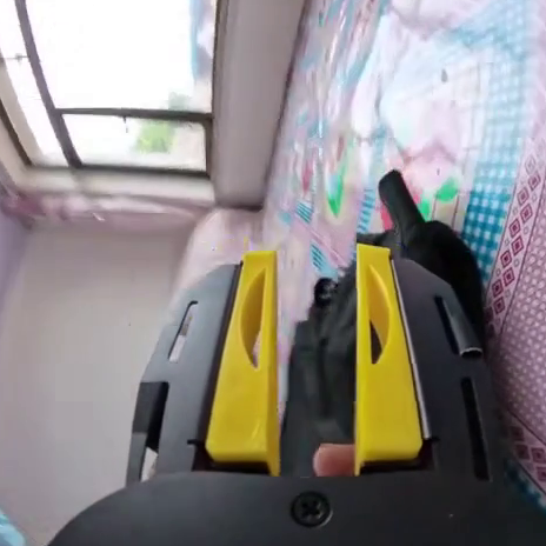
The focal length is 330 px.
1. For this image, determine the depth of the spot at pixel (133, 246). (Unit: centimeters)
The estimated depth of the spot at pixel (133, 246) from the camera is 274.1 centimeters.
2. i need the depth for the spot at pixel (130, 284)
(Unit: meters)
The spot at pixel (130, 284) is at a depth of 2.623 meters.
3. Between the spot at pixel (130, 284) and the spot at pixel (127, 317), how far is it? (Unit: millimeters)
The spot at pixel (127, 317) and the spot at pixel (130, 284) are 275 millimeters apart.
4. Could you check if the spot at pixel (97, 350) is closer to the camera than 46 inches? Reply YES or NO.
NO
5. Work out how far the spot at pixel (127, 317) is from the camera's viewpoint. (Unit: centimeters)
The spot at pixel (127, 317) has a depth from the camera of 252.2 centimeters.
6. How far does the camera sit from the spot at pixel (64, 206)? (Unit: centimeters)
The range from the camera to the spot at pixel (64, 206) is 240.7 centimeters.
